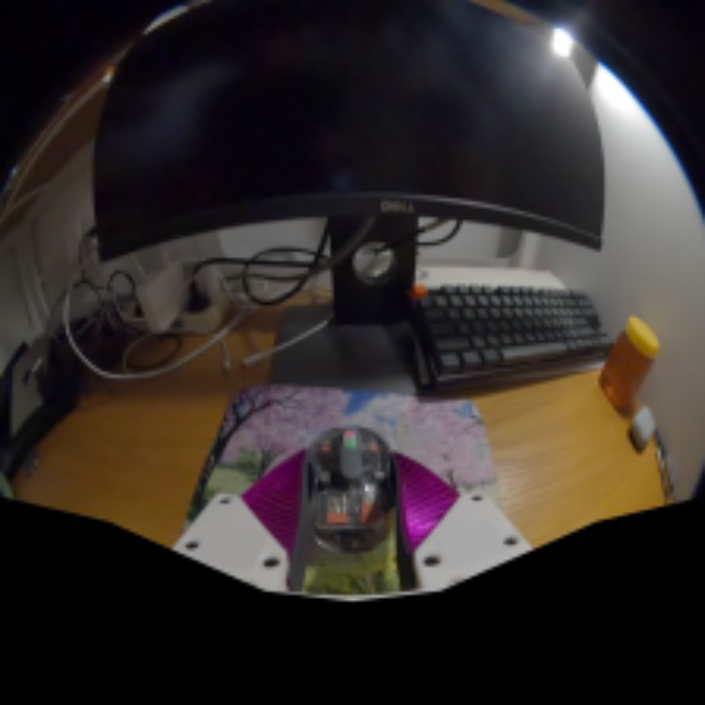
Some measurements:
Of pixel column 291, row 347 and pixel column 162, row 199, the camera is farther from pixel column 291, row 347.
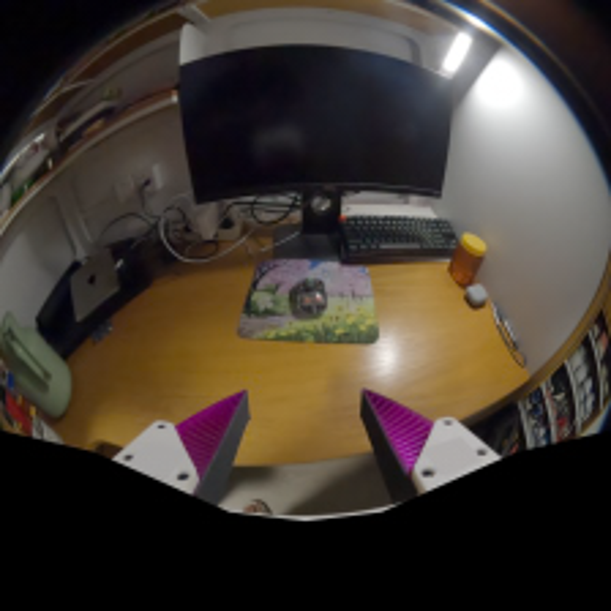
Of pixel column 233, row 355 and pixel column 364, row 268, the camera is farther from pixel column 364, row 268.
